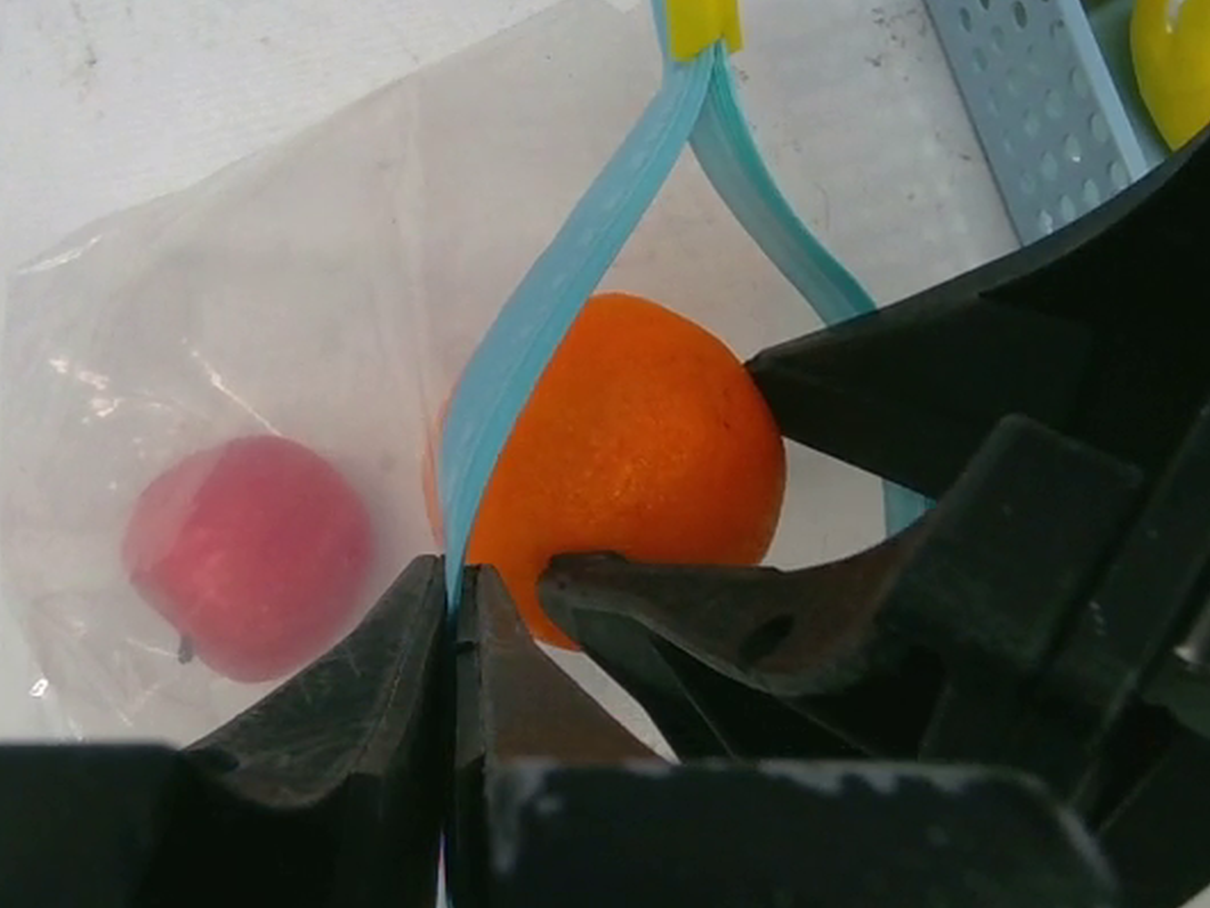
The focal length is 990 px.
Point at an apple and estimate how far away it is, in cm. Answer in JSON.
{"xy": [245, 544], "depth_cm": 28.8}
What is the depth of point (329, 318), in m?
0.363
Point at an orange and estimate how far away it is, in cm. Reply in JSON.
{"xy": [642, 464], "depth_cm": 18.7}
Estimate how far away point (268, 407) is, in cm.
36.3
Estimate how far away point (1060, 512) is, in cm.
9.4
